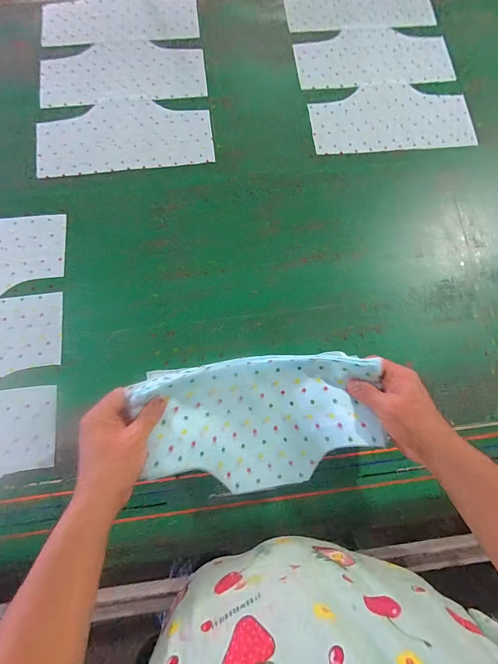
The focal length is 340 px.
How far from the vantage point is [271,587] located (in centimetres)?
32.1

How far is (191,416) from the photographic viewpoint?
17.58 inches

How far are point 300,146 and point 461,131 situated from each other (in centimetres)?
32.6

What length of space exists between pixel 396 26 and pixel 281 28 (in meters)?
0.260

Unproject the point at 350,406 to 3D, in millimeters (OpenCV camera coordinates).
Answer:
(130, 96, 443)

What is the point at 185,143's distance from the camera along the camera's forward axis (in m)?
0.660

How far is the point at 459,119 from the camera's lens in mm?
693

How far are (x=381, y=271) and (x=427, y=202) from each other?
176 millimetres

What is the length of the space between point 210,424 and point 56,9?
37.36 inches

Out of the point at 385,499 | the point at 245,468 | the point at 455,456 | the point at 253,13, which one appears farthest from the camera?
the point at 253,13

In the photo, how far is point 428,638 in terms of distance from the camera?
0.259m

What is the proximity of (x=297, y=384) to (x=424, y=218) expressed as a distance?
41.2cm

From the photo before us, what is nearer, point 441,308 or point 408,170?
point 441,308

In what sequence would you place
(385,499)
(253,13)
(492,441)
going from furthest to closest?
(253,13), (492,441), (385,499)

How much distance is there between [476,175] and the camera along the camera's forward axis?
0.664 meters

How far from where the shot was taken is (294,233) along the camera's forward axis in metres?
0.611

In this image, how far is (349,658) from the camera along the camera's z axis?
0.796ft

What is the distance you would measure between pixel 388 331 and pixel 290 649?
1.483ft

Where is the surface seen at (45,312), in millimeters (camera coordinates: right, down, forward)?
(-336, -31, 569)

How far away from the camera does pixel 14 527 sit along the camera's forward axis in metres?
0.495

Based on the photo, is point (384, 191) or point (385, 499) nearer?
point (385, 499)

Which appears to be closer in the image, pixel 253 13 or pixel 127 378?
pixel 127 378

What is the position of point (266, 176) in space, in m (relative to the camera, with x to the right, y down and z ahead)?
(0.032, -0.286, 0.636)
